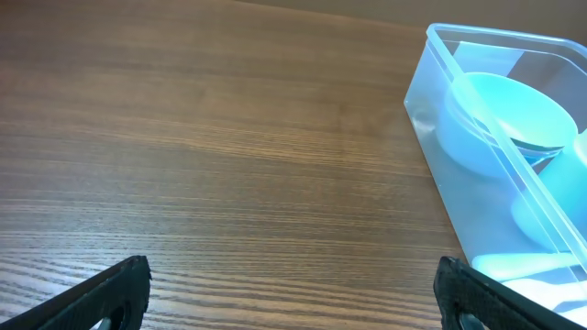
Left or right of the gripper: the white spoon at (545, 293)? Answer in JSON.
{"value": "right"}
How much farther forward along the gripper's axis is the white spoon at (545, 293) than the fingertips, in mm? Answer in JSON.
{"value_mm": 46}
